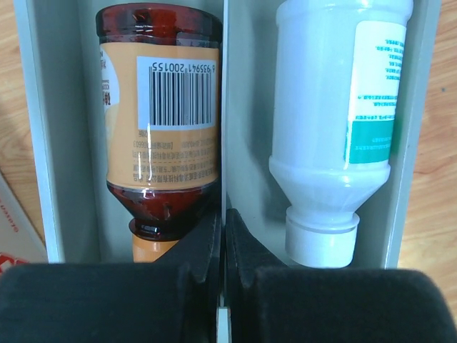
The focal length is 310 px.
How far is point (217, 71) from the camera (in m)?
0.122
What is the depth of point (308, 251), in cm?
12.2
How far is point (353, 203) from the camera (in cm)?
11.5
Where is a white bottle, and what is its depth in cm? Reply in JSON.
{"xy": [340, 35], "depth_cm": 10.0}
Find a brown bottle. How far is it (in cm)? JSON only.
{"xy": [159, 38], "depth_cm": 10.5}
